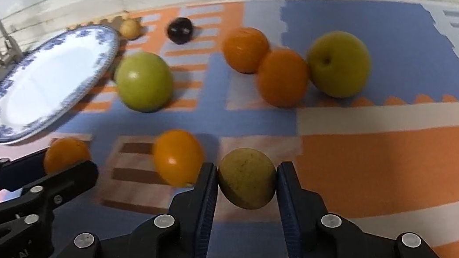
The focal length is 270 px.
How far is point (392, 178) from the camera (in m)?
0.15
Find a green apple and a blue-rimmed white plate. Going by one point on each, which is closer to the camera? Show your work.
Green apple: at (339, 59), depth ≈ 17.5 cm
Blue-rimmed white plate: at (45, 85), depth ≈ 26.5 cm
Compare the depths: 17.5 < 26.5
Closer: green apple
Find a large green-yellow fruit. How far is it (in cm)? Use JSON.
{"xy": [248, 174], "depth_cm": 10.6}
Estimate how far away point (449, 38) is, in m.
0.24
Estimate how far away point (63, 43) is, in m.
0.33
